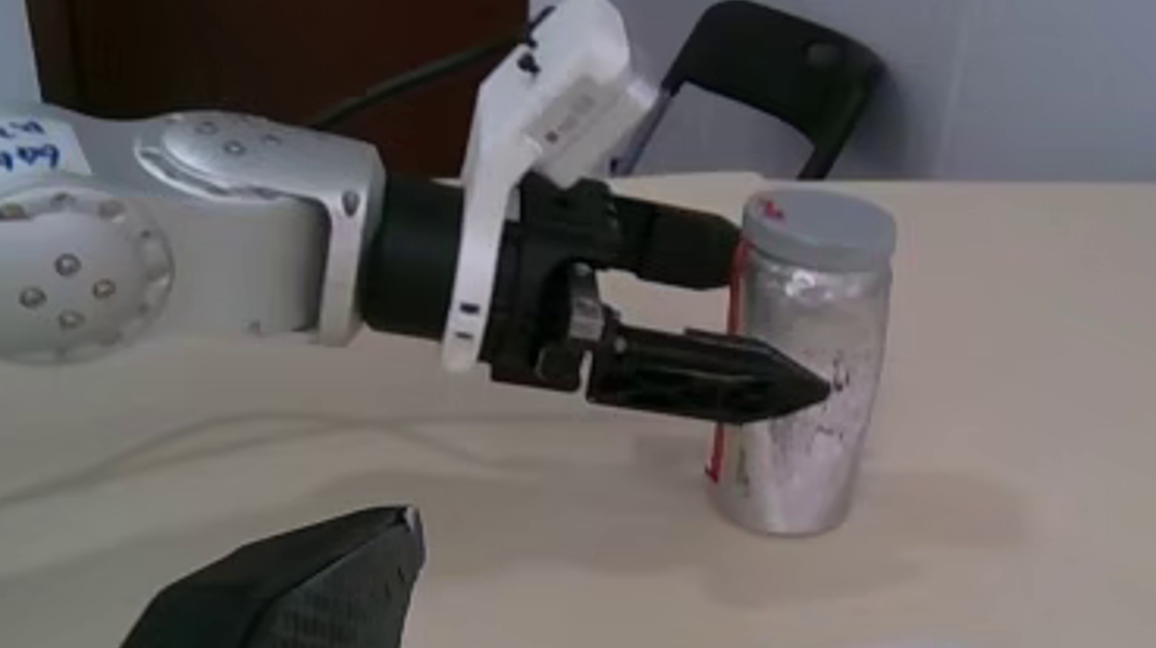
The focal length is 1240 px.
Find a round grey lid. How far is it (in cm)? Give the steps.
Position in the image: (800, 226)
Edges: (744, 230), (894, 230)
Size in pixels = 894 − 744 = 150 px
Actual size ≈ 5.1 cm
Depth = focal length × actual size ÷ size in pixels = 1240 × 5.1 ÷ 150 = 42.2 cm
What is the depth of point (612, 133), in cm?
34.7
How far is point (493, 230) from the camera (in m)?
0.340
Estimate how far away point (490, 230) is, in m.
0.339
